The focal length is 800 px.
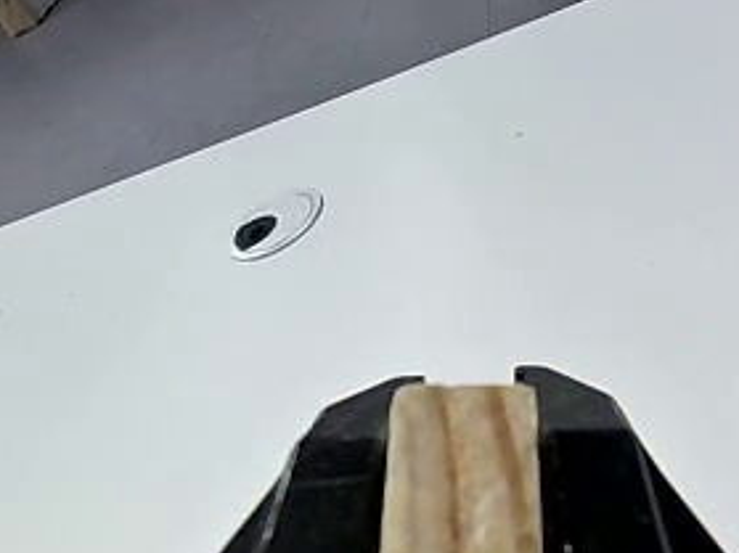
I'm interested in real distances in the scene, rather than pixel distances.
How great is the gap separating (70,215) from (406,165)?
291mm

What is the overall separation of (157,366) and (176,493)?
0.095m

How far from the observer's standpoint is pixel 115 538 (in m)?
0.321

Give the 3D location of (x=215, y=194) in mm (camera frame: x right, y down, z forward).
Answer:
(-95, -50, 522)

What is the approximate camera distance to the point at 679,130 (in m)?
0.347

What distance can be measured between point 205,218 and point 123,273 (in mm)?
59

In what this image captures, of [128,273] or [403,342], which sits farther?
[128,273]

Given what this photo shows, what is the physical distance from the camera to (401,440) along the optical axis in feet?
0.231

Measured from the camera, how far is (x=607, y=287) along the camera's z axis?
29.6 centimetres

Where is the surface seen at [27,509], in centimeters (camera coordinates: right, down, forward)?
(-15.0, 10.4, 36.4)

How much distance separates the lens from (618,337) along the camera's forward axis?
275 mm

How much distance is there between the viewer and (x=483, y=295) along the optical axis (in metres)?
0.328

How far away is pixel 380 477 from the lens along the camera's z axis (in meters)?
0.069

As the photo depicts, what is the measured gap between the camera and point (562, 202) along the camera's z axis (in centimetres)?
34.9

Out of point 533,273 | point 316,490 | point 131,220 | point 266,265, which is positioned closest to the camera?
point 316,490

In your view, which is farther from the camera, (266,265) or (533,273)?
(266,265)

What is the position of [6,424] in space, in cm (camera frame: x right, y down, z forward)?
(-18.6, 7.8, 43.0)

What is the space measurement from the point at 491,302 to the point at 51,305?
305 mm

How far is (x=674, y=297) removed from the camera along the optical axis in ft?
0.908

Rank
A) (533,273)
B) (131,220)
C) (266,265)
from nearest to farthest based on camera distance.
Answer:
1. (533,273)
2. (266,265)
3. (131,220)

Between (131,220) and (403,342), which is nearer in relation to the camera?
(403,342)

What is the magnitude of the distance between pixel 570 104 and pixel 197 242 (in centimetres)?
22.6

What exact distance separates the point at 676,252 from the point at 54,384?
0.322m
